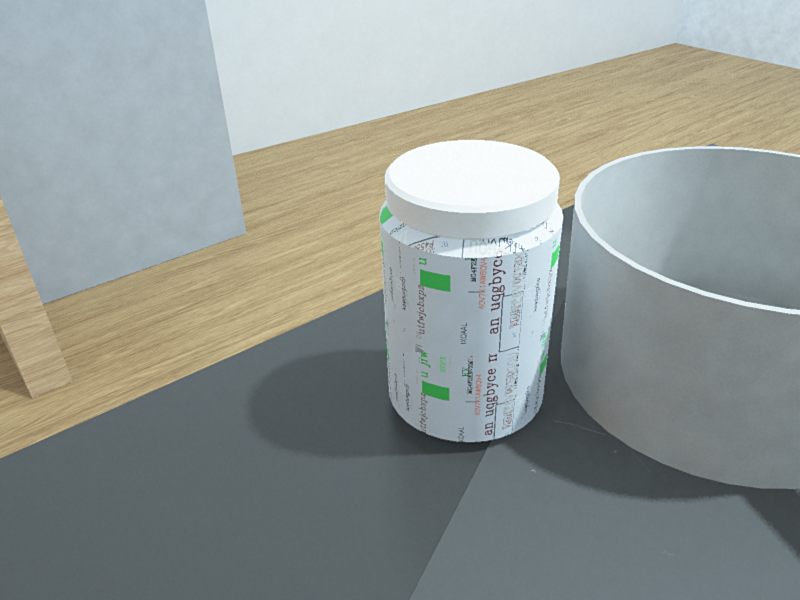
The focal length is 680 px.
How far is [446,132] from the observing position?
9.631ft

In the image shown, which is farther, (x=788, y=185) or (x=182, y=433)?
(x=788, y=185)

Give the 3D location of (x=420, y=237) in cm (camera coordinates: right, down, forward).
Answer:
(0.8, -2.5, 27.6)

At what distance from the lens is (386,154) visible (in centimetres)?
274.7

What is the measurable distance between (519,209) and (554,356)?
14.5cm

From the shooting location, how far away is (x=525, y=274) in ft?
0.91

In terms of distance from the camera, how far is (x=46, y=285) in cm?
187.8

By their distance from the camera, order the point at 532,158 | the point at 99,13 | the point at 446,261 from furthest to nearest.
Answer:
the point at 99,13
the point at 532,158
the point at 446,261

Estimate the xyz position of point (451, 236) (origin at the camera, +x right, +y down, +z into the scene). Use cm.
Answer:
(2.0, -2.5, 26.8)

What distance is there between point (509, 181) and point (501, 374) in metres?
0.09

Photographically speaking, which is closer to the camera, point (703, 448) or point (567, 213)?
point (703, 448)

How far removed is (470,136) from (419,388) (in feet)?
8.82

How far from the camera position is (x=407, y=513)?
11.78 inches

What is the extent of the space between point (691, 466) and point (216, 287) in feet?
5.80

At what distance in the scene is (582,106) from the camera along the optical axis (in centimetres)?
316.4

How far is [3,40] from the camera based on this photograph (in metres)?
1.58

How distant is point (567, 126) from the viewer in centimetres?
294.9
